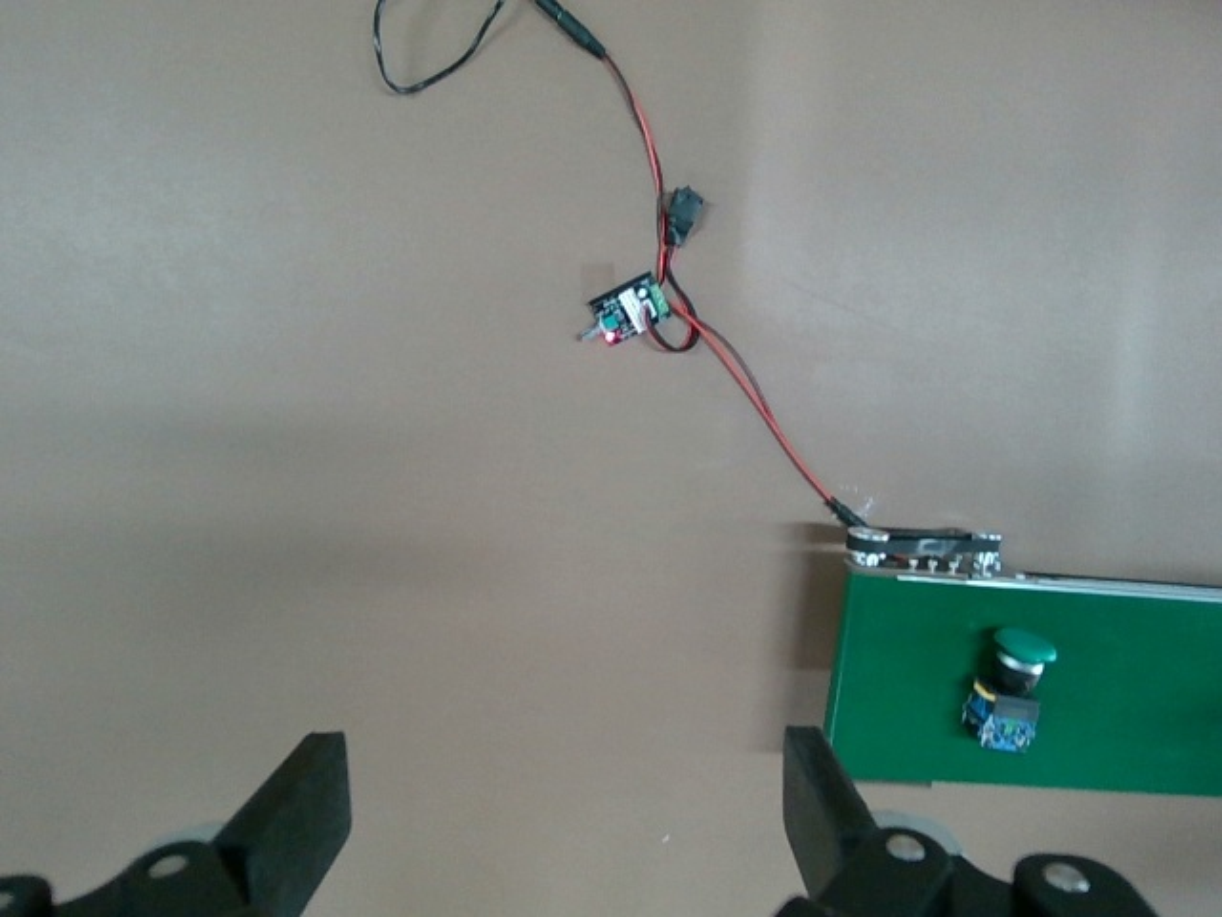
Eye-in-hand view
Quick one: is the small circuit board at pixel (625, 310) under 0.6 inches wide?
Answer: No.
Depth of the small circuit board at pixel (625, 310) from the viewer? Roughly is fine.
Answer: 20 inches.
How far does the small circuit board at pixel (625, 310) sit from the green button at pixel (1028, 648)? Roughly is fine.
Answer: 14 inches.
